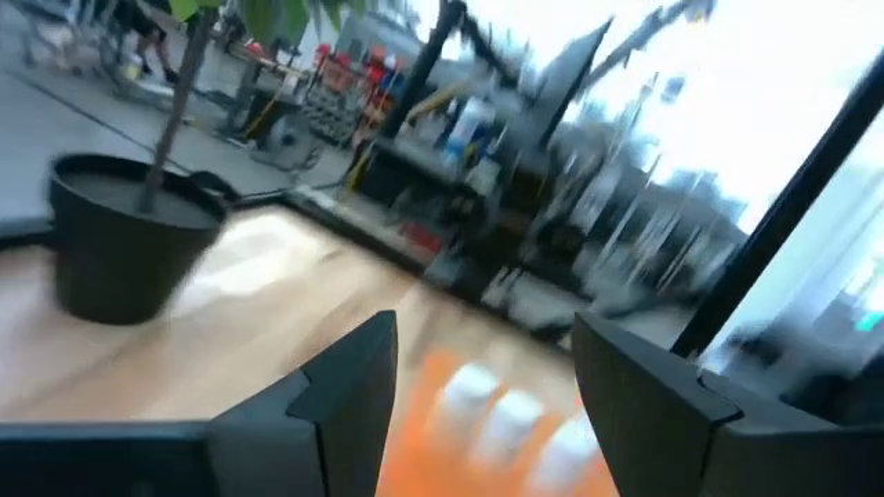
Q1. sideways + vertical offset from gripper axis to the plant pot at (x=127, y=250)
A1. Left 237 mm; down 50 mm.

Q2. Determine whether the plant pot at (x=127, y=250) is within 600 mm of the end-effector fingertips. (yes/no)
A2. Yes.

